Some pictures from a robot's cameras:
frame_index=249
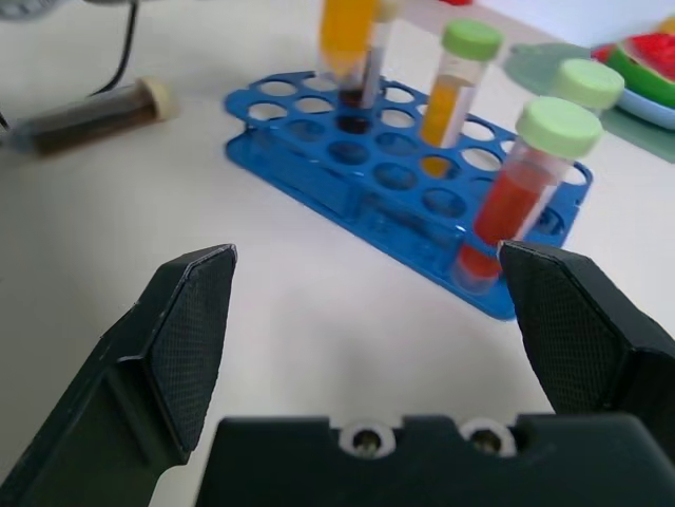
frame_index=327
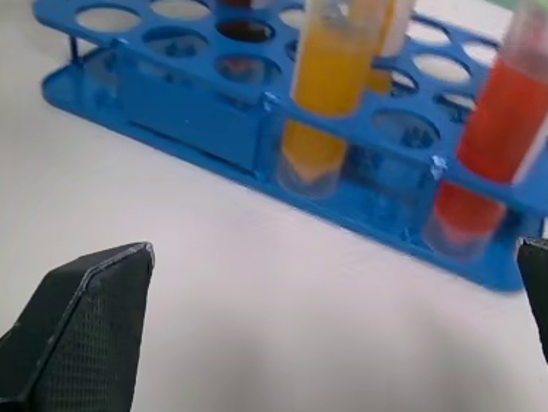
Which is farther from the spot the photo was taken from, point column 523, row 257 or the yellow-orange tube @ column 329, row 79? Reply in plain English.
Between point column 523, row 257 and the yellow-orange tube @ column 329, row 79, the one lying at greater depth is the yellow-orange tube @ column 329, row 79.

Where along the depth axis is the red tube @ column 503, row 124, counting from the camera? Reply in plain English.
From where the picture was taken, the red tube @ column 503, row 124 is about 0.199 m away.

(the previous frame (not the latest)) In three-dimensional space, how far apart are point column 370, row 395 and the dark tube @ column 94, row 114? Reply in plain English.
A straight line from point column 370, row 395 to the dark tube @ column 94, row 114 would be 0.269 m long.

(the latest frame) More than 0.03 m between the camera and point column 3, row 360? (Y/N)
Y

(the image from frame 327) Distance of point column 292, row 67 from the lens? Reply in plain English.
The image puts point column 292, row 67 at a depth of 0.252 m.

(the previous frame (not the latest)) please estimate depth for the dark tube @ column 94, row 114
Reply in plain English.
Seen from the camera, the dark tube @ column 94, row 114 lies at a depth of 0.296 m.

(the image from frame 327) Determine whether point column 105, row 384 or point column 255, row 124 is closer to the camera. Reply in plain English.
In the depth comparison of point column 105, row 384 and point column 255, row 124, the closer one is point column 105, row 384.

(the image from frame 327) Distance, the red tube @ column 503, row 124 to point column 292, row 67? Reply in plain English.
The distance of the red tube @ column 503, row 124 from point column 292, row 67 is about 0.093 m.

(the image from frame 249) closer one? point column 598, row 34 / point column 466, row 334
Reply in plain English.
For point column 598, row 34 versus point column 466, row 334, closer to the camera is point column 466, row 334.

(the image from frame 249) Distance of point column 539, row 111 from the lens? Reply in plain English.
Looking through the camera, point column 539, row 111 is about 0.185 m away.

